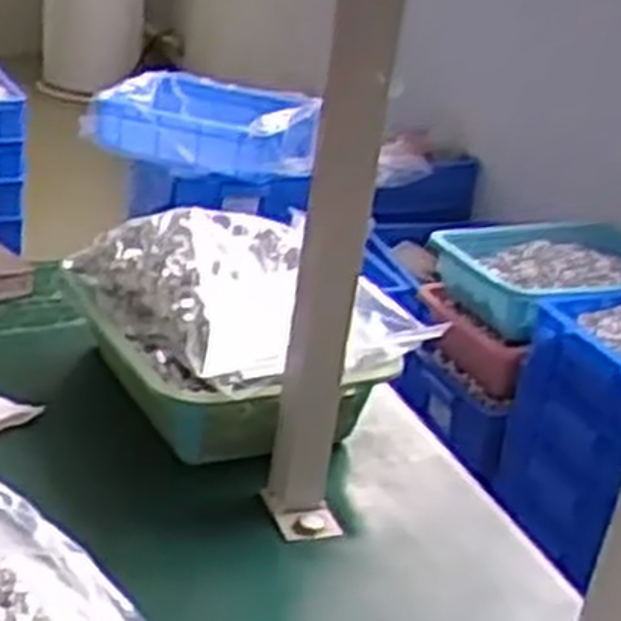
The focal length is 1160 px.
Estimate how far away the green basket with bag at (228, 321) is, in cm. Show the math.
Edge pixels: (91, 326), (446, 326)
True span ≈ 27.5 cm
Apparent span = 446 - 91 = 355 px
Depth = focal length · true span / apparent span = 1160 · 27.5 / 355 = 89.9 cm
